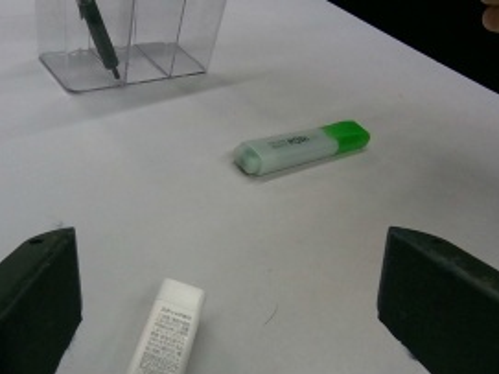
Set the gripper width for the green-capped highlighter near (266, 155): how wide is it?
About 2.2 cm.

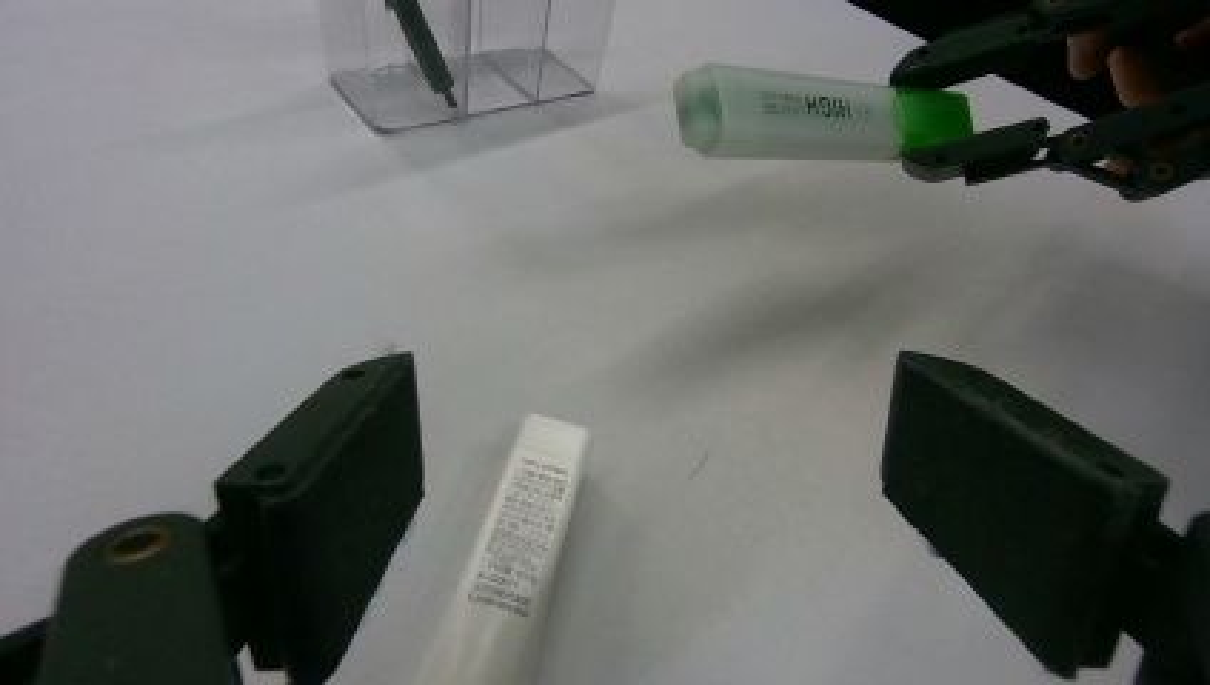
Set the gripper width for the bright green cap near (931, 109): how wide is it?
About 1.7 cm.

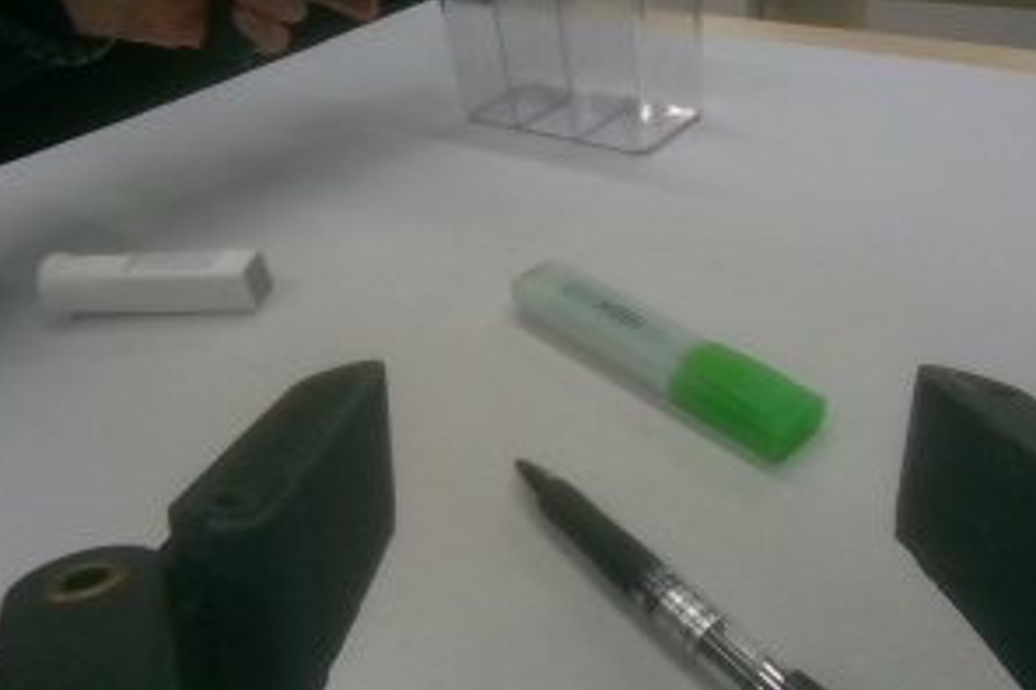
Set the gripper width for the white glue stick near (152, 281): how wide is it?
About 2.3 cm.

